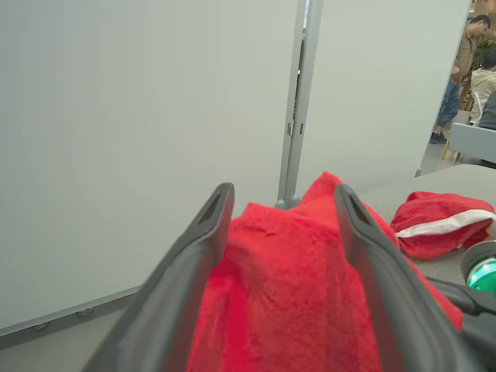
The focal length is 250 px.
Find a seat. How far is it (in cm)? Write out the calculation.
Position in the image: (491, 145)
Endpoints: (487, 161), (494, 130)
Size in the image = √((494 − 487)² + (161 − 130)²) = 32 px
Physical size ≈ 29.7 cm
Depth = focal length × physical size / size in the image = 250 × 29.7 / 32 = 232.0 cm
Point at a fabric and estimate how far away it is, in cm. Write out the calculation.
Position in the image: (443, 222)
Endpoints: (438, 194), (454, 249)
Size in the image = √((454 − 438)² + (249 − 194)²) = 57 px
Physical size ≈ 10.2 cm
Depth = focal length × physical size / size in the image = 250 × 10.2 / 57 = 44.7 cm
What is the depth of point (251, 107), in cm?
66.9
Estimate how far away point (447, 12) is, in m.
1.039
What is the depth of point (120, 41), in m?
0.445
